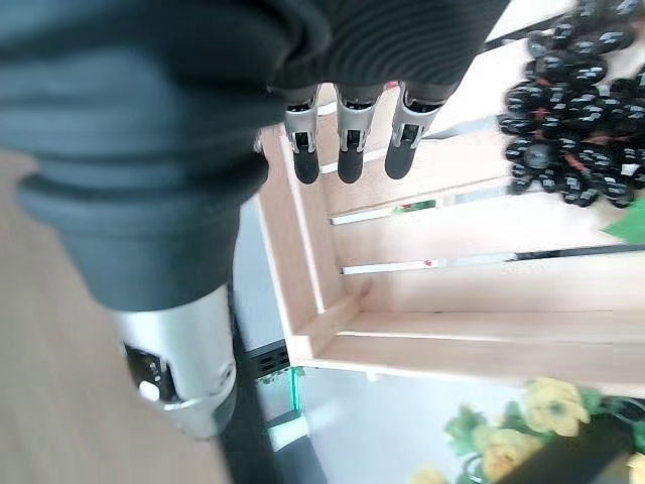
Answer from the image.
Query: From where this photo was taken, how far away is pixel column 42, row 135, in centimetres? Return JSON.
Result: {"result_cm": 4.8}
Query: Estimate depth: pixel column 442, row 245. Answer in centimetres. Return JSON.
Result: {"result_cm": 32.0}
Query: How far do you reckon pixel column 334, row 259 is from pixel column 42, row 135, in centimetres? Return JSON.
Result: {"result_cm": 34.1}
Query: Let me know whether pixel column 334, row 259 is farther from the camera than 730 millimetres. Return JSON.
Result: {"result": false}
